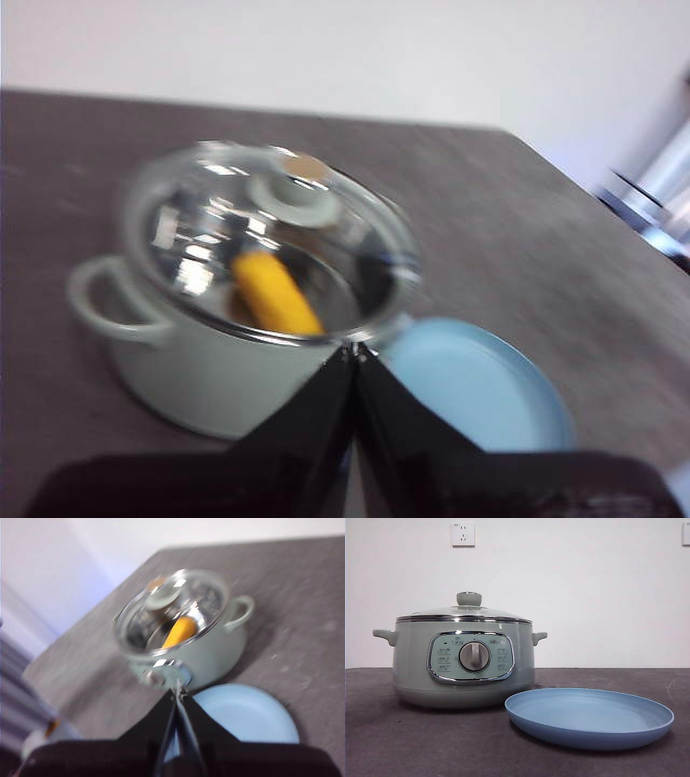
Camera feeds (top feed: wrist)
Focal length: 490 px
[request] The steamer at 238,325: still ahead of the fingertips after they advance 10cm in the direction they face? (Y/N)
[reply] Y.
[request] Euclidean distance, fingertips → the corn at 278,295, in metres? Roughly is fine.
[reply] 0.28m.
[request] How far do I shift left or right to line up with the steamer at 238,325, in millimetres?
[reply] 69mm to the left.
